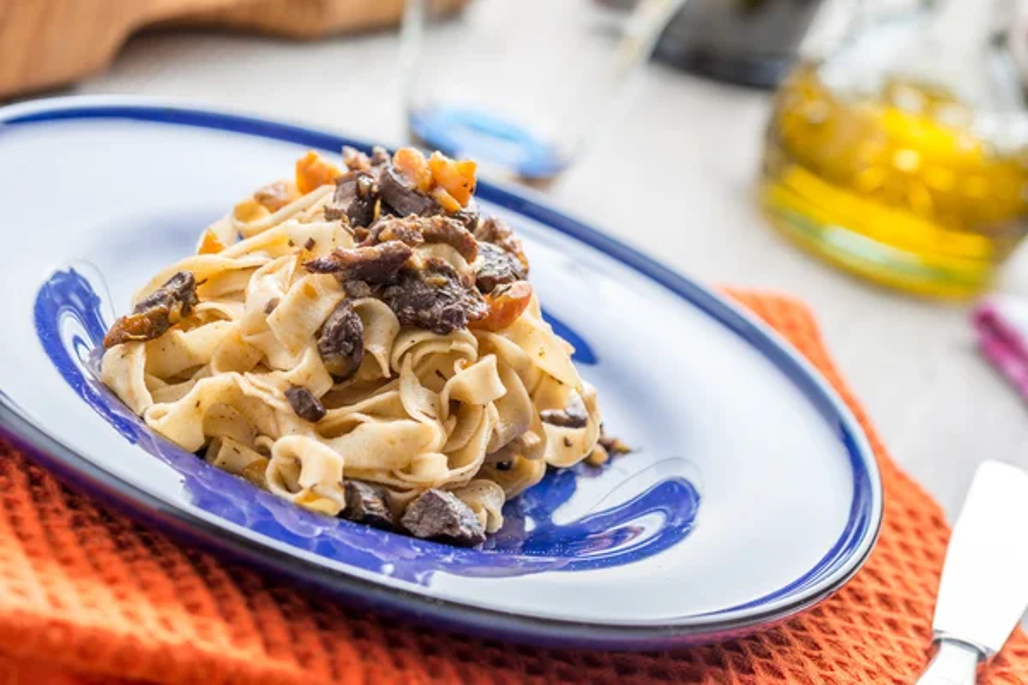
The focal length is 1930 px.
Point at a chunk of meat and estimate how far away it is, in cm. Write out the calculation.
Pixel: (425, 233)
Edges: (372, 226), (477, 242)
Size in the image = √((477 − 372)² + (242 − 226)²) = 106 px
Actual size ≈ 2.8 cm
Distance = focal length × actual size ÷ size in the image = 1930 × 2.8 ÷ 106 = 51.0 cm
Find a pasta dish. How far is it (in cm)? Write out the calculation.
Pixel: (364, 348)
Edges: (137, 291), (621, 446)
Size in the image = √((621 − 137)² + (446 − 291)²) = 508 px
Actual size ≈ 13.6 cm
Distance = focal length × actual size ÷ size in the image = 1930 × 13.6 ÷ 508 = 51.7 cm
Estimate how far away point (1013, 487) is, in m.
0.569
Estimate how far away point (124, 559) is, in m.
0.440
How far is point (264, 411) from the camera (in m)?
0.500
